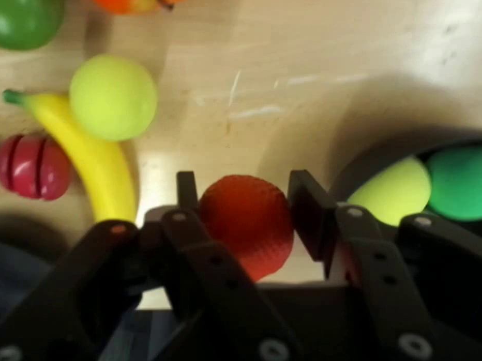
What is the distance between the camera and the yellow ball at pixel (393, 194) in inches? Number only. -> 10.4
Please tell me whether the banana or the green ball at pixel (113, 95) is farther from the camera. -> banana
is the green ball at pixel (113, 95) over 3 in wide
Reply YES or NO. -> NO.
